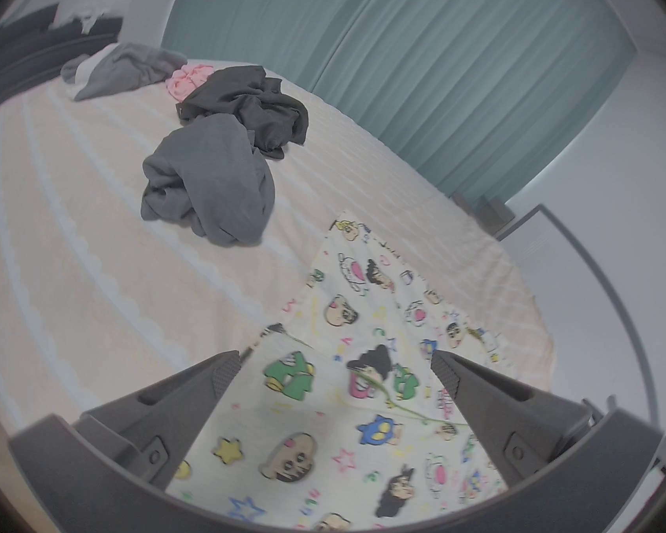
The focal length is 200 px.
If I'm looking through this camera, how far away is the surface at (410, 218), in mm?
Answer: It's roughly 528 millimeters from the lens.
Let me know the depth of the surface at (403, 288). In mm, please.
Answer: I'd estimate 326 millimeters.
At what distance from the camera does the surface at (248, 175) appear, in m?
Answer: 0.196 meters, roughly.
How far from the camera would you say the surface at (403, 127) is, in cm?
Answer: I'd say 116.8 centimeters.
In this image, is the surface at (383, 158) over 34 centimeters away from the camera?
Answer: Yes
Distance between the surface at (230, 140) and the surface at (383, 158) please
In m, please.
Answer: Somewhere around 0.763 meters.
